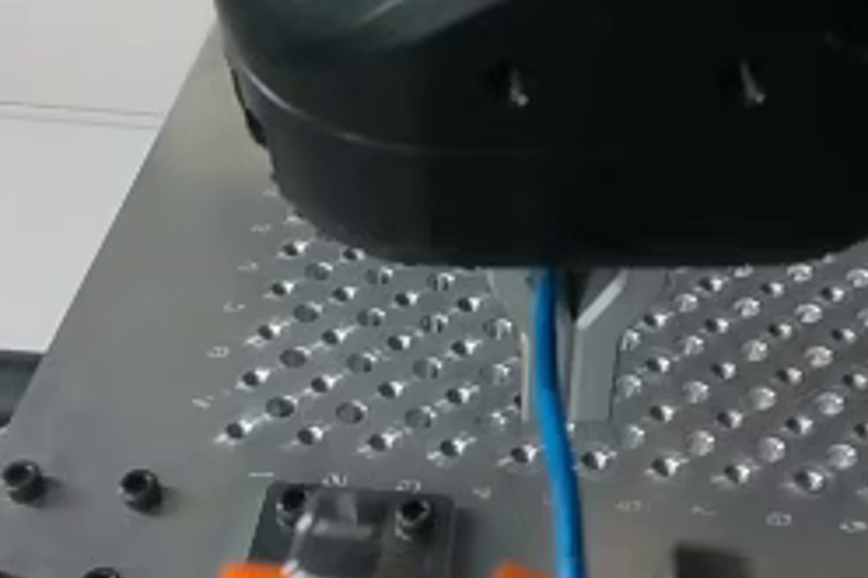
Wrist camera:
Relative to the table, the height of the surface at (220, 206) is 0.0 centimetres.
